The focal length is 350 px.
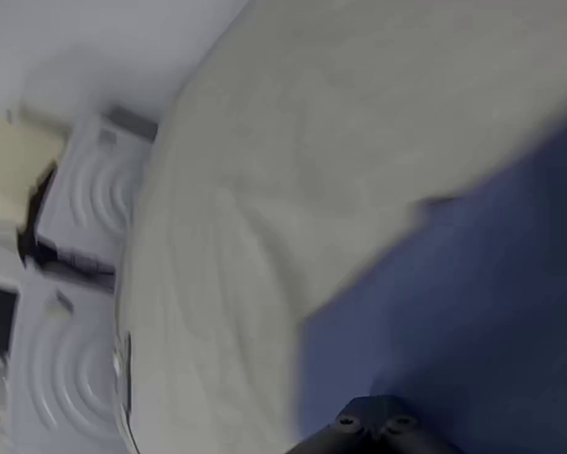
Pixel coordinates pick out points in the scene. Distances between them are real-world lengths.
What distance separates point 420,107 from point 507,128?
0.056m

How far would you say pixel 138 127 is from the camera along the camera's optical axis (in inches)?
53.60

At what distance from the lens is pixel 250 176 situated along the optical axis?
334 mm

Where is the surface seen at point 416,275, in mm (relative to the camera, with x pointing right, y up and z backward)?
(57, -21, -143)

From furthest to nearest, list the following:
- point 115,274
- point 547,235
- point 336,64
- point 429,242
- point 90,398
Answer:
point 115,274
point 90,398
point 336,64
point 429,242
point 547,235

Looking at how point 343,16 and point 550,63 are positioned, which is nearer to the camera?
point 550,63

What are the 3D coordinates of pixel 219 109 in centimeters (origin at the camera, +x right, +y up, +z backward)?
(-10.9, 18.7, -54.9)

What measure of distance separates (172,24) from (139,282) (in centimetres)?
81.6

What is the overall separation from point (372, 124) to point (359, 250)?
0.077 meters

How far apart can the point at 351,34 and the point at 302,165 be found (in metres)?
0.118

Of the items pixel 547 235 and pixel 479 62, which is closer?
pixel 547 235

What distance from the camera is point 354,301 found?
170 mm

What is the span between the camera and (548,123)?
10.4 centimetres

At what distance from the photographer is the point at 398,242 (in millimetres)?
156

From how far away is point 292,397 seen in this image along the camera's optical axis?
0.634ft

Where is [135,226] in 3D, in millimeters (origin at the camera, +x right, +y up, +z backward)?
(-476, 8, -1076)

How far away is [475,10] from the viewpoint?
151 mm

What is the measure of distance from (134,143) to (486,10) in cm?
150.8

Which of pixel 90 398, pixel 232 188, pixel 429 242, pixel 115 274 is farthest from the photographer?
pixel 115 274

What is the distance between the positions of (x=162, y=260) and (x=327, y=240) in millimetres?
461

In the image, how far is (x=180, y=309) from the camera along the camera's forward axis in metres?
0.429

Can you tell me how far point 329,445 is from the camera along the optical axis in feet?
0.237

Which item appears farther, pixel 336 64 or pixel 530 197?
pixel 336 64
